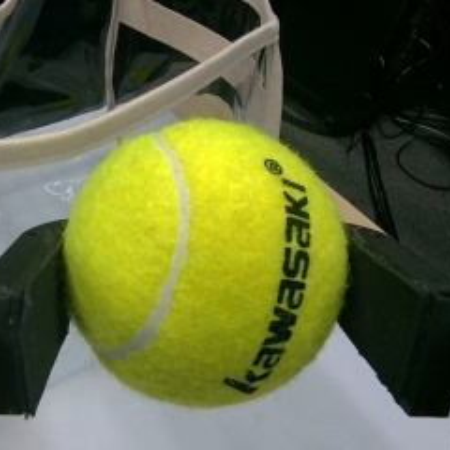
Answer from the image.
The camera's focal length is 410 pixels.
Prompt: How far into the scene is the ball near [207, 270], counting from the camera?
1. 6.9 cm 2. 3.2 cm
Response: 1.

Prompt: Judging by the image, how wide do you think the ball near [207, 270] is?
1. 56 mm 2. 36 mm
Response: 1.

